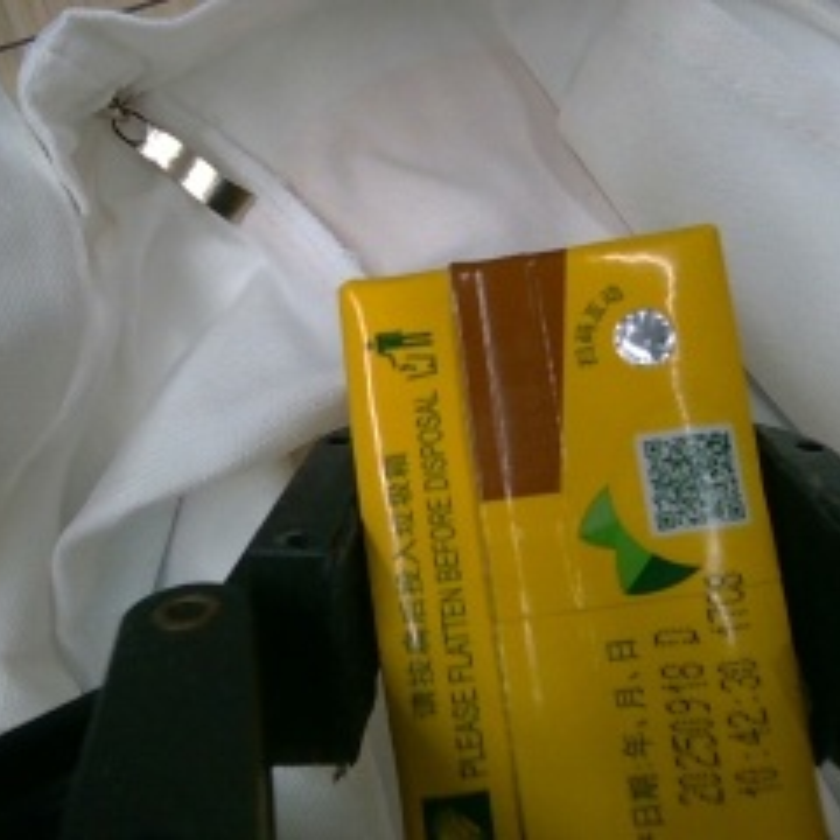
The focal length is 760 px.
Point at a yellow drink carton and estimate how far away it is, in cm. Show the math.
Location: (589, 673)
Edges: (376, 591), (767, 530)
Size in the image = sqrt((767 - 376)**2 + (591 - 530)**2) = 396 px
Real size ~ 4.0 cm
Distance = focal length * real size / size in the image = 760 * 4.0 / 396 = 7.7 cm
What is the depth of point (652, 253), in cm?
7.9
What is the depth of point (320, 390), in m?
0.145
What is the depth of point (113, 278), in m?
0.151
